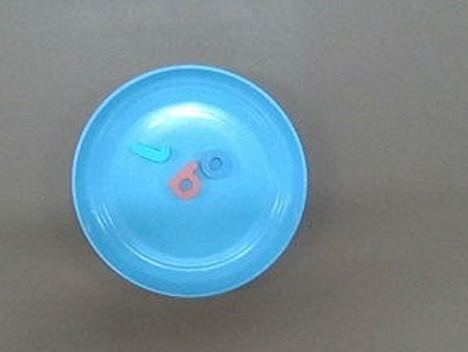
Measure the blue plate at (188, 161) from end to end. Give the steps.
Real span ≈ 19.7 cm
Opposite edges: (72, 181), (306, 181)
Span in pixels = 306 − 72 = 234 px
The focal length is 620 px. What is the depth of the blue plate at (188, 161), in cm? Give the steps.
Distance from the camera = focal length × real span ÷ span in pixels = 620 × 19.7 ÷ 234 = 52.2 cm
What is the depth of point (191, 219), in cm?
54.1
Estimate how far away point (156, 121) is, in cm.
52.7
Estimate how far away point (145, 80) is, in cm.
50.8
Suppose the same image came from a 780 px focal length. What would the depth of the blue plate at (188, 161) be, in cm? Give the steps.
Distance from the camera = focal length × real span ÷ span in pixels = 780 × 19.7 ÷ 234 = 65.7 cm
